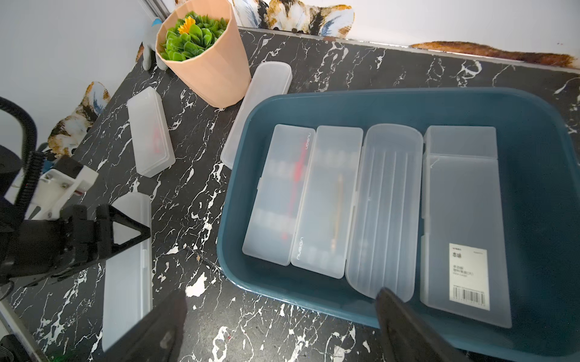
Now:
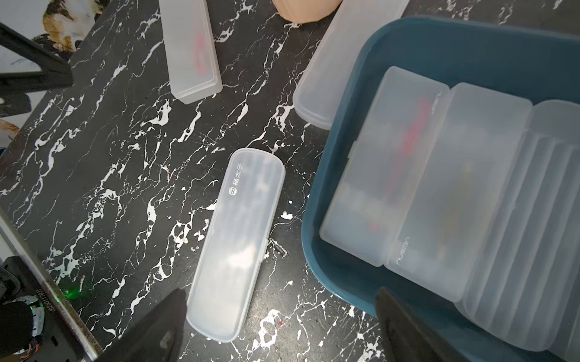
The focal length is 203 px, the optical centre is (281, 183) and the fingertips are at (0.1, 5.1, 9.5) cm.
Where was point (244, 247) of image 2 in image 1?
[196, 278]
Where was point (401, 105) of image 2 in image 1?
[287, 147]
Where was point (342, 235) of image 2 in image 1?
[259, 247]
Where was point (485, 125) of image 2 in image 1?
[340, 149]
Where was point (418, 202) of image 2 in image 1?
[307, 210]
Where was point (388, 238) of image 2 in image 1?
[291, 242]
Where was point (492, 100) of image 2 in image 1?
[340, 132]
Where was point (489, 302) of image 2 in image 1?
[366, 272]
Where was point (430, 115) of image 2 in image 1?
[305, 150]
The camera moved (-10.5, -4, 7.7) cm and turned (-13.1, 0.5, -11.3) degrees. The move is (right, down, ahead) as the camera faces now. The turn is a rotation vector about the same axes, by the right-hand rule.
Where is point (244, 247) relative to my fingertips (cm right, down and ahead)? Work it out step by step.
In image 1: (196, 278)
Lens distortion: small
With the camera's turn undone = (196, 278) rotated by (13.1, -0.5, 11.3) degrees = (188, 210)
Shift in x = 188 - 244 = -56 px
Pixels from centre = 188 - 281 = -93 px
Depth = (focal length * move right - pixels from centre * move ahead) / shift = (203 * (-10.5) - (-93) * 7.7) / (-56) = (-2131.5 - (-716.1)) / (-56) = -1415.4 / (-56) = 25.3 cm
Right of the camera ~ -4.6 cm
Down from the camera ~ 7.5 cm
Offset = (right, down, depth) - fingertips = (-4.6, 7.5, 25.3) - (0.1, 5.1, 9.5) = (-4.7, 2.4, 15.8) cm
Between the fingers? no
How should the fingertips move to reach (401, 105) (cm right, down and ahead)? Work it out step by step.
In image 1: (287, 147)
Lens distortion: small
With the camera's turn undone = (287, 147) rotated by (13.1, -0.5, 11.3) degrees = (298, 98)
Shift in x = 298 - 401 = -103 px
Pixels from centre = 298 - 281 = 17 px
Depth = (focal length * move right - pixels from centre * move ahead) / shift = (203 * (-10.5) - 17 * 7.7) / (-103) = (-2131.5 - 130.9) / (-103) = -2262.4 / (-103) = 22.0 cm
Right of the camera ~ 13.1 cm
Down from the camera ~ -7.9 cm
Offset = (right, down, depth) - fingertips = (13.1, -7.9, 22.0) - (0.1, 5.1, 9.5) = (13.0, -13.0, 12.5) cm
Between the fingers? no
